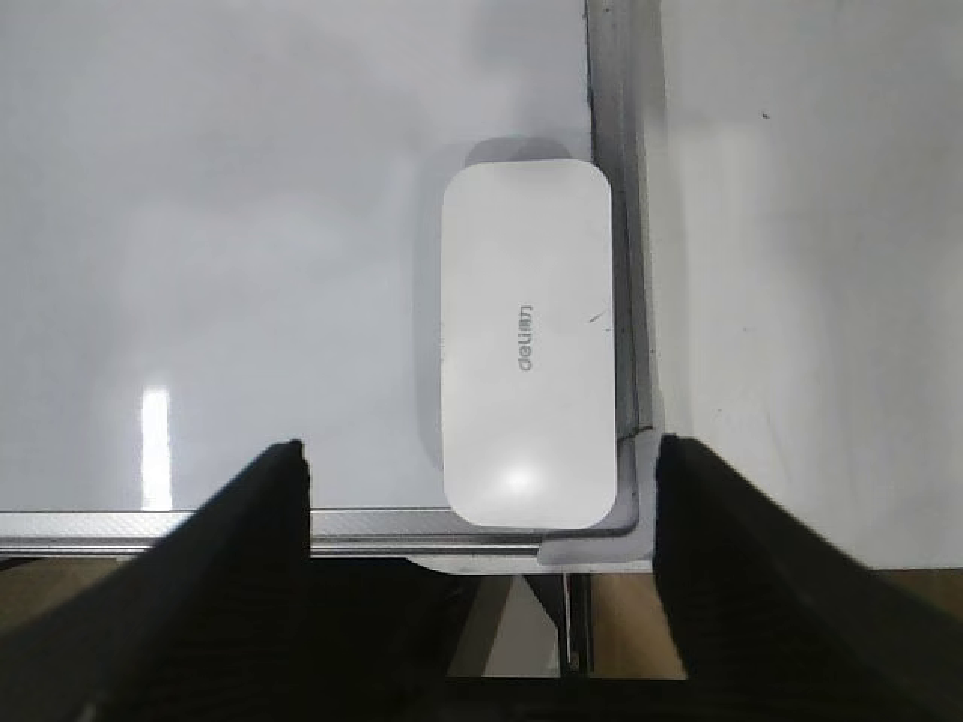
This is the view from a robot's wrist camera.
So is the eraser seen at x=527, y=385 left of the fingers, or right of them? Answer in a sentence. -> Measured against the claw, the eraser seen at x=527, y=385 lies right.
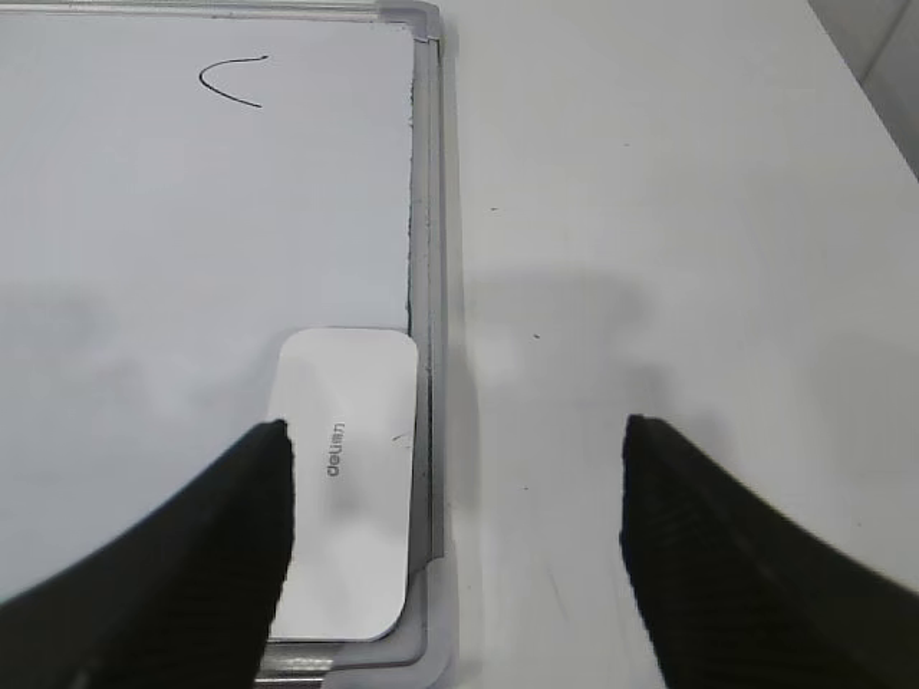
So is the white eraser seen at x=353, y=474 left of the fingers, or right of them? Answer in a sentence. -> Measured against the claw, the white eraser seen at x=353, y=474 lies left.
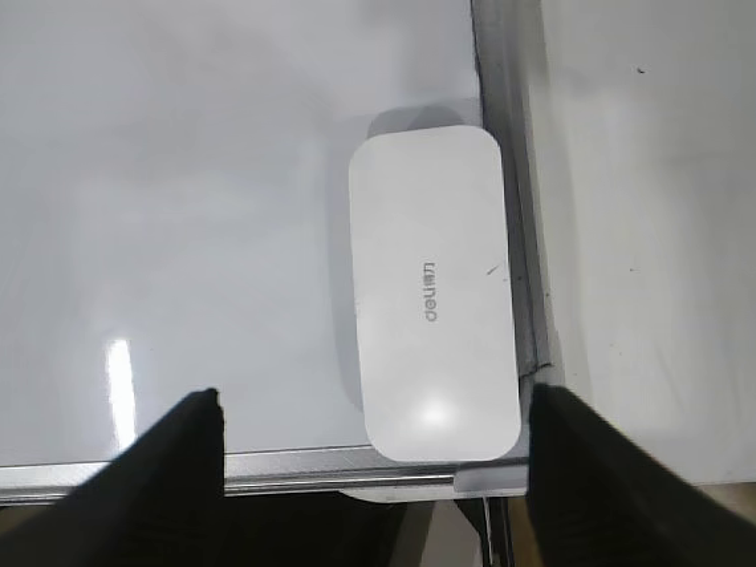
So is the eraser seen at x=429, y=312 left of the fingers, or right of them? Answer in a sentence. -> Measured against the claw, the eraser seen at x=429, y=312 lies right.
